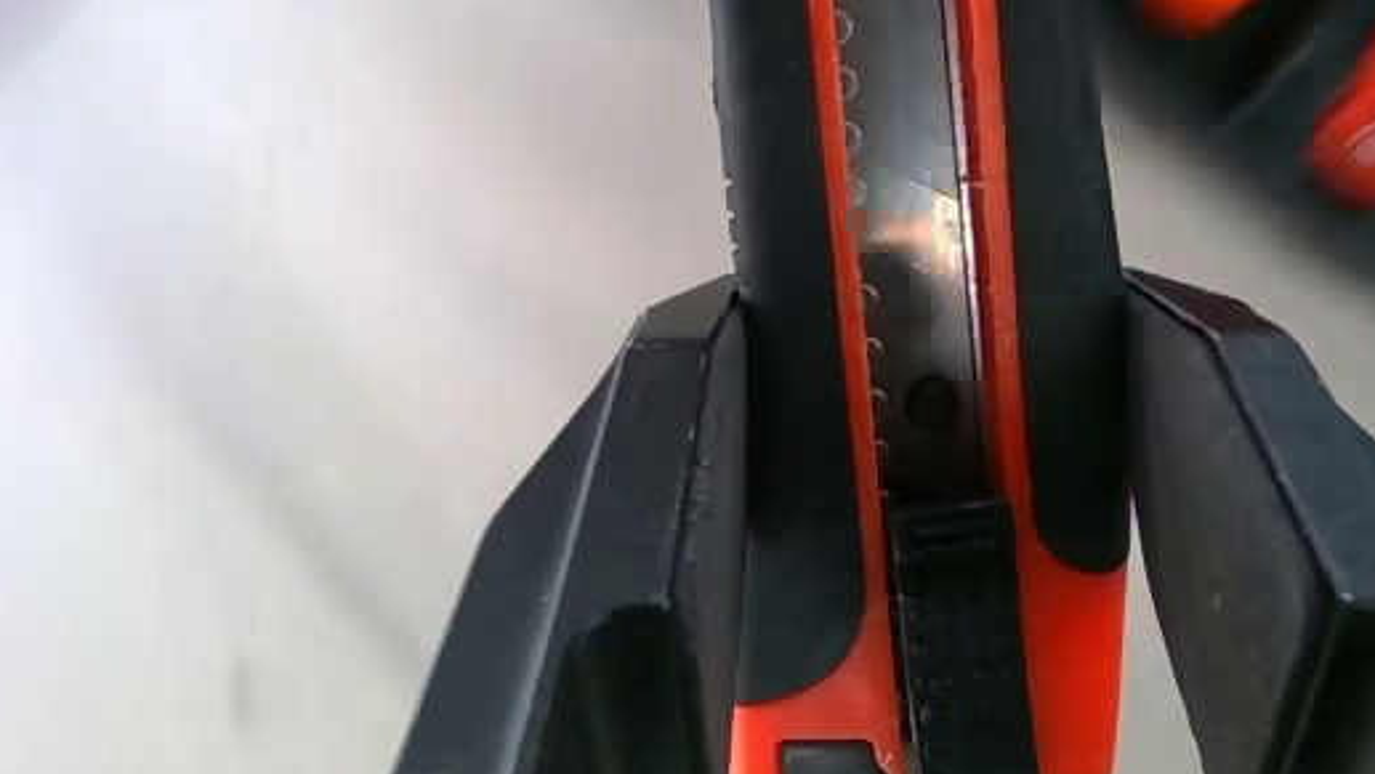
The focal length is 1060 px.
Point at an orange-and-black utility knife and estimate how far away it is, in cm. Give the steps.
Position in the image: (908, 94)
Opposite edges: (734, 237), (1111, 223)
Span in the image = √((1111 - 734)² + (237 - 223)²) = 377 px
Actual span ≈ 3.4 cm
Depth = focal length × actual span / span in the image = 1060 × 3.4 / 377 = 9.6 cm
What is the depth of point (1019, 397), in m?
0.093
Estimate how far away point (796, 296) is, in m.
0.093
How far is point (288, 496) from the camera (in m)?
0.196
